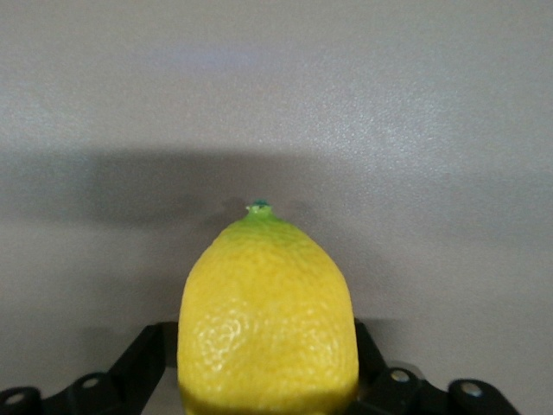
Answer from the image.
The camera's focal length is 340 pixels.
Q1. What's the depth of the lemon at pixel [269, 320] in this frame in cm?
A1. 8.6

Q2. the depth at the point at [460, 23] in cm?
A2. 12.6

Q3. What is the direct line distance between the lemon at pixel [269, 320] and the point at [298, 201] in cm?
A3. 5.9

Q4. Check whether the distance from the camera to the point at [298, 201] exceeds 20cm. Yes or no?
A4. No

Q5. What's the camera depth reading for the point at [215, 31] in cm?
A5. 12.6

